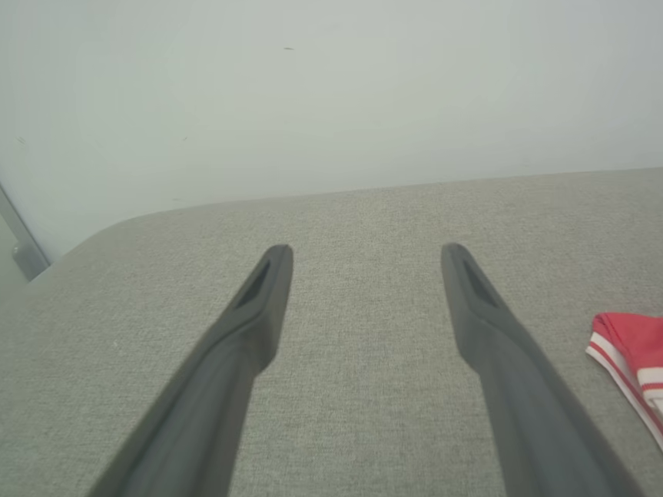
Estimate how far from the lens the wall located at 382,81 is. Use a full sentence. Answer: Looking through the camera, the wall located at 382,81 is about 0.576 m away.
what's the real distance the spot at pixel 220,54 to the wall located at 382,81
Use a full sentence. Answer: Measured in 3D, the distance from the spot at pixel 220,54 to the wall located at 382,81 is 0.257 m.
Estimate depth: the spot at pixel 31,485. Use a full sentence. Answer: The image puts the spot at pixel 31,485 at a depth of 0.224 m.
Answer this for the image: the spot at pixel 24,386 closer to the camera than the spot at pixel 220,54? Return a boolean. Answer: true
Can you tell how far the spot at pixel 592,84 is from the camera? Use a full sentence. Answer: The distance between the camera and the spot at pixel 592,84 comes out to 0.526 m.
